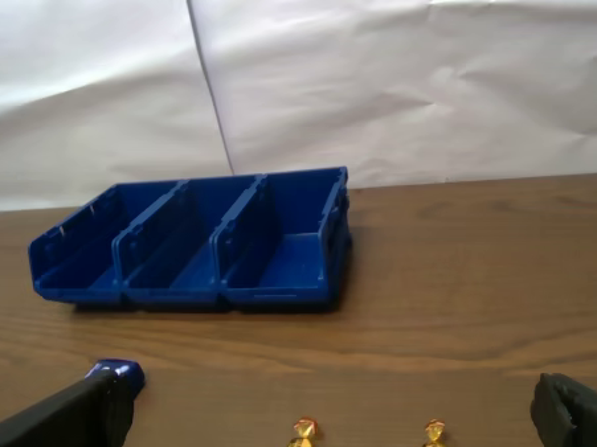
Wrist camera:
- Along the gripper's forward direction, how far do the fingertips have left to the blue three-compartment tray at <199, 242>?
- 14.8 in
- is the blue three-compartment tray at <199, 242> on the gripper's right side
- no
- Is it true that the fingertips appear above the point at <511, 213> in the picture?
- no
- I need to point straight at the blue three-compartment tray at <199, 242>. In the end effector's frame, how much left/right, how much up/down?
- 6.7 in to the left; 6.7 in down
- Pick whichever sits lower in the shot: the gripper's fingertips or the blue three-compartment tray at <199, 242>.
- the gripper's fingertips
